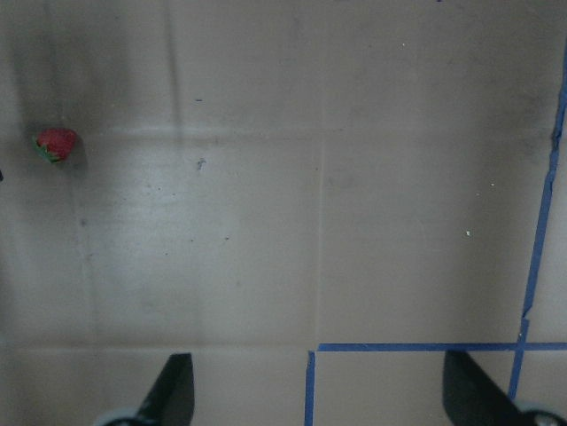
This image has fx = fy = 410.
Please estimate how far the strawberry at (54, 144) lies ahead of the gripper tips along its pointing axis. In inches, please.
approx. 9.0 inches

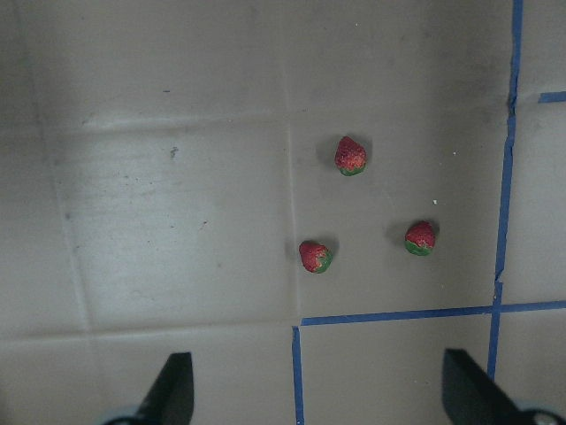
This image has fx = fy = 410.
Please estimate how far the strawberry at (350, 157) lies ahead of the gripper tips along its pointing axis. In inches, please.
approx. 10.0 inches

